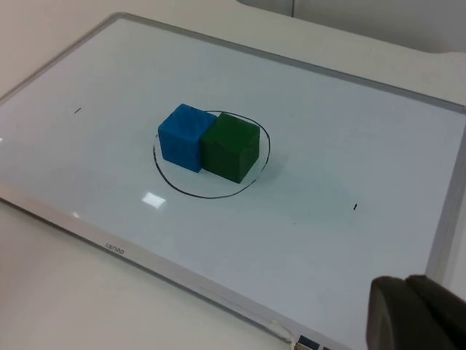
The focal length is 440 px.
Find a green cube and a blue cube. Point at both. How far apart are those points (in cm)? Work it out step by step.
Green cube: pixel (230, 141), depth ≈ 47.4 cm
Blue cube: pixel (182, 130), depth ≈ 48.6 cm
Difference in the image plane ≈ 5.4 cm
Depth difference = 48.6 - 47.4 = 1.2 cm
Distance = √(difference in the image plane² + depth difference²) = √(5.4² + 1.2²) = 5.5 cm
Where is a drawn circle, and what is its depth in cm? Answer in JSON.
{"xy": [167, 169], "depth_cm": 51.9}
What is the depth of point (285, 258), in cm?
43.8
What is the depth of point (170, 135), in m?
0.49
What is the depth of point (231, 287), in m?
0.42
